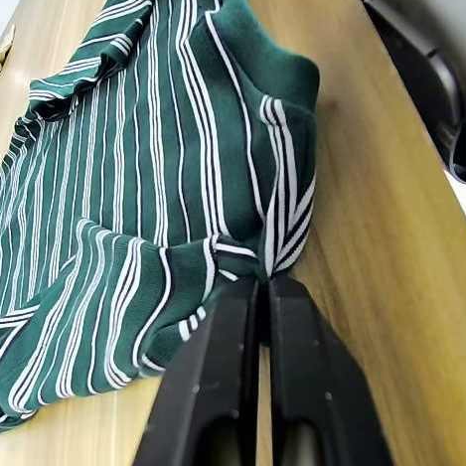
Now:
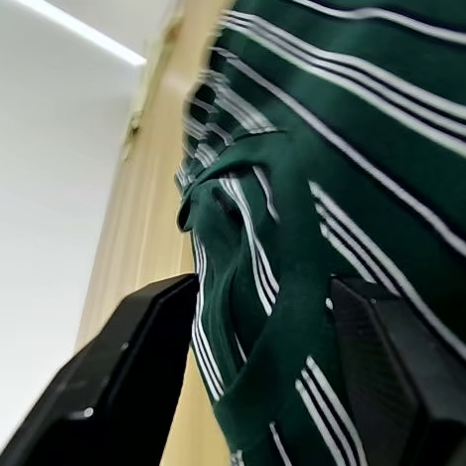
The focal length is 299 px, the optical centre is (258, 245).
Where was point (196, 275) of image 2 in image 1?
moved
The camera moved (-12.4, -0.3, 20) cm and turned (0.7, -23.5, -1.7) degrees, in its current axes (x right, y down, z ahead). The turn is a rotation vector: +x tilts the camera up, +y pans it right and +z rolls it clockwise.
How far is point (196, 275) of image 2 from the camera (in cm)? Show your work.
In image 1: it moved, so can't triangulate
Estimated depth ≈ 9.7 cm
